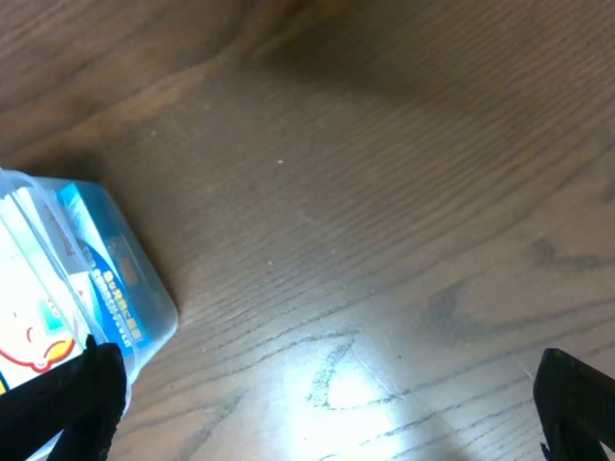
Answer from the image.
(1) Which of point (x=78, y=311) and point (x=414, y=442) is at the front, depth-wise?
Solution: point (x=78, y=311)
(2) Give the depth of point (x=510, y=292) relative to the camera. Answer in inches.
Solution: 10.0
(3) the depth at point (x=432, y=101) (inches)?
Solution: 9.6
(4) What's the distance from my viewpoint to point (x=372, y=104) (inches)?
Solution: 9.8
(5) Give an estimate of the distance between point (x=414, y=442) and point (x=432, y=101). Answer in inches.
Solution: 8.6
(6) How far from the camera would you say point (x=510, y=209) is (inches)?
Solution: 9.8
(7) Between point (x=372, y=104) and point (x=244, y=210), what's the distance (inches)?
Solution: 4.0
